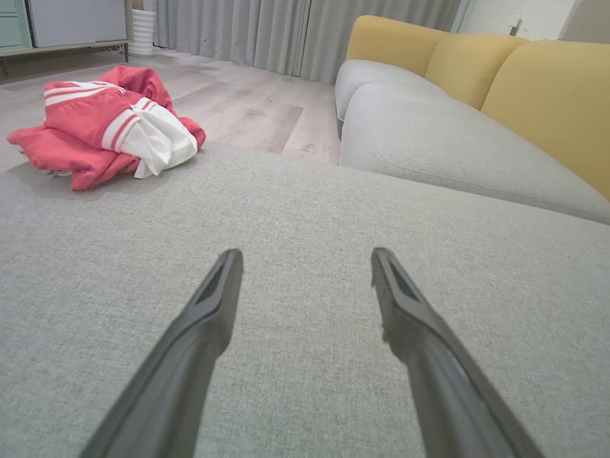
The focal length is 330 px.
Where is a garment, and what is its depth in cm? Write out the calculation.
Pixel: (114, 130)
Edge pixels: (22, 149), (173, 111)
Size in pixels = √((173 - 22)² + (149 - 111)²) = 156 px
Physical size ≈ 14.7 cm
Depth = focal length × physical size / size in pixels = 330 × 14.7 / 156 = 31.1 cm
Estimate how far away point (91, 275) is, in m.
0.209
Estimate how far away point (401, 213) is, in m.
0.340
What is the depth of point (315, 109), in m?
2.351
